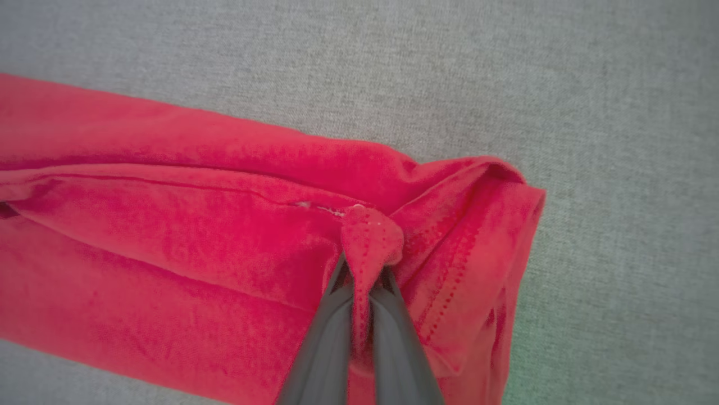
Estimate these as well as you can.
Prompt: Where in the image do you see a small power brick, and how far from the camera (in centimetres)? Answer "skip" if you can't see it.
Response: skip

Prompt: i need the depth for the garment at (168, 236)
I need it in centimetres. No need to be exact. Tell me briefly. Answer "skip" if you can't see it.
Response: Relative to the camera, the garment at (168, 236) sits at a depth of 12 cm.

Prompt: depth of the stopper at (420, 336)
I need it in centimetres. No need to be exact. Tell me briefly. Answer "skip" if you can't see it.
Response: skip

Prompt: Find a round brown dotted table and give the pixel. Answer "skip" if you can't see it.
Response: skip

